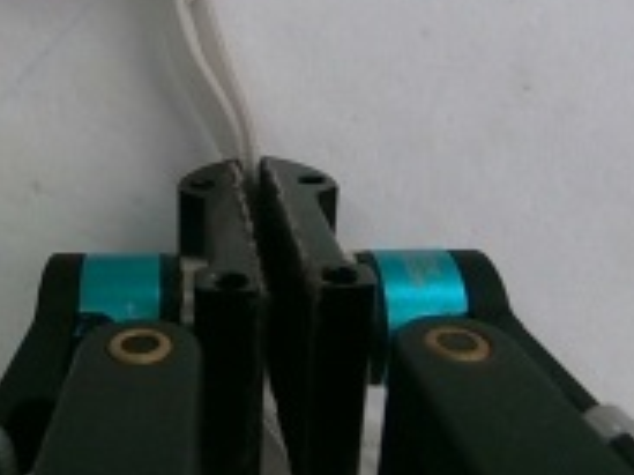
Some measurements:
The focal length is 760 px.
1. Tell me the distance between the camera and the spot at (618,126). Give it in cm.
around 13.7 centimetres
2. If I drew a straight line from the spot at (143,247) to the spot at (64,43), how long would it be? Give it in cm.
around 3.4 centimetres
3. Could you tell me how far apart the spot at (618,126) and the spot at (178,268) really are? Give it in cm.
around 8.7 centimetres
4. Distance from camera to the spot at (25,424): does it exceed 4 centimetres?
yes
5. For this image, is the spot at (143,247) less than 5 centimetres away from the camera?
no
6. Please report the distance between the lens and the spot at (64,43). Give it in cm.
around 10.9 centimetres
